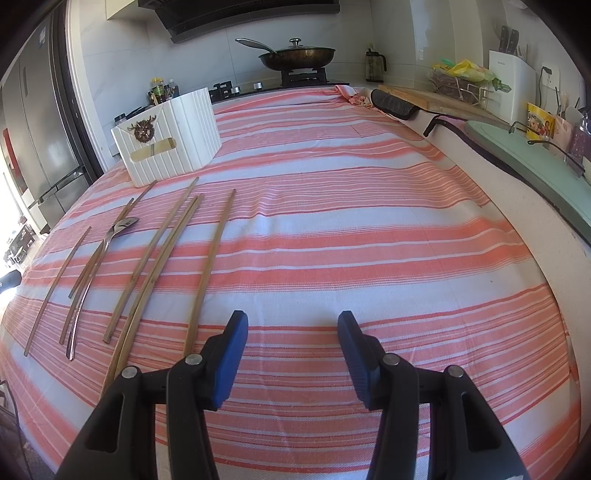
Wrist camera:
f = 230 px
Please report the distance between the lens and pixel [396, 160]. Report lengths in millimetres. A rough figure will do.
249 millimeters
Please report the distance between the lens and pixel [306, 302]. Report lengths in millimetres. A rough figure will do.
136 millimeters
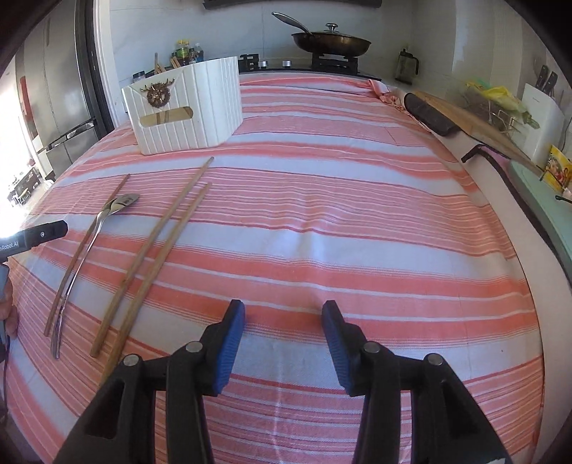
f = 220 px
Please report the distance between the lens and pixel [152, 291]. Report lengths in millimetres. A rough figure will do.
131 millimeters
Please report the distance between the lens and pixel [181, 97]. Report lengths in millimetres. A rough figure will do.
207 millimeters
